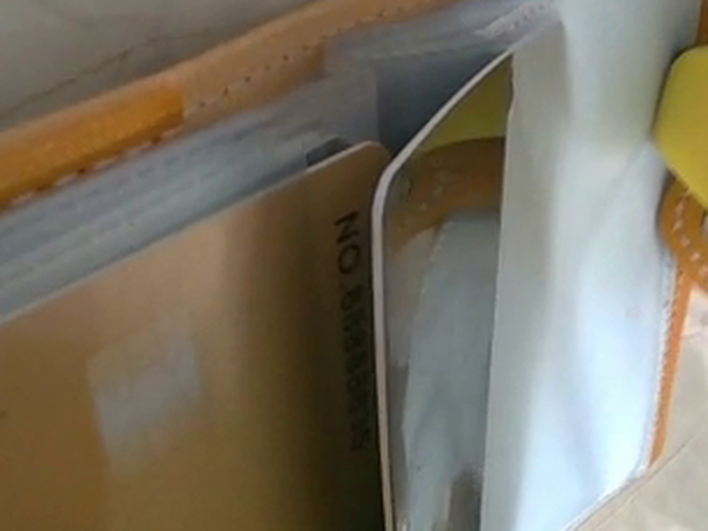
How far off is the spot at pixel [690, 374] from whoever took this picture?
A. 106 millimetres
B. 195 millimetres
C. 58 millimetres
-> B
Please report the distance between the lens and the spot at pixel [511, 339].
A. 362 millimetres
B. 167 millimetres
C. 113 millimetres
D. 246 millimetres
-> C
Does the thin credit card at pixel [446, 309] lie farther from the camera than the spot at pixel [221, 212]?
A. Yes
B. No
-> A
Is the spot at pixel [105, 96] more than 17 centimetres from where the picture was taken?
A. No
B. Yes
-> A
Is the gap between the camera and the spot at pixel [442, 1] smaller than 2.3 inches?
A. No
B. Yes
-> A
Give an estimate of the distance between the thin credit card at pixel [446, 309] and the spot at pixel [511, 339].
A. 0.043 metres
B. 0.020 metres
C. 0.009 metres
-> B
